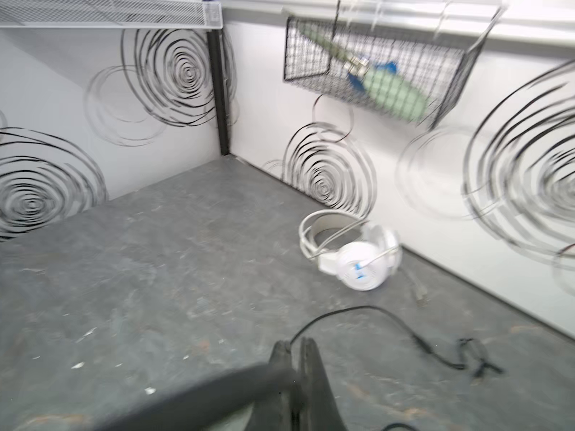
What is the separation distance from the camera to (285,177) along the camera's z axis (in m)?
0.810

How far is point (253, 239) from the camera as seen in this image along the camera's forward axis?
56.8cm

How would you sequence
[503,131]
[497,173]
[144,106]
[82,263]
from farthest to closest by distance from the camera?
[144,106]
[82,263]
[497,173]
[503,131]

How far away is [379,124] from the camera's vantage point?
0.548 meters

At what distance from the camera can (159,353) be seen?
1.227ft

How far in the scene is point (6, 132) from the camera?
508 mm

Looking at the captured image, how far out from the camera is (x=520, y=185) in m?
0.420

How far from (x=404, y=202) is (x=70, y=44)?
0.812 metres

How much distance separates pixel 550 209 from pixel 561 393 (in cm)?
27.2

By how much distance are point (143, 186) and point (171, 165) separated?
0.105 m

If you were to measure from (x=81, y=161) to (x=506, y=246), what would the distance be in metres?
0.987

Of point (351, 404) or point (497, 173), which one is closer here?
point (351, 404)

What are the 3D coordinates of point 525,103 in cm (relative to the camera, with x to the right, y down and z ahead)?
(38.1, -16.8, 37.5)

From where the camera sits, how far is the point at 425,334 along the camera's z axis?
0.420 meters

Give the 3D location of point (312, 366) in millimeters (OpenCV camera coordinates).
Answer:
(8, 45, 76)

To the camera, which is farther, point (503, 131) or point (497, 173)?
point (497, 173)

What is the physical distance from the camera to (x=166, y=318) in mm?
415
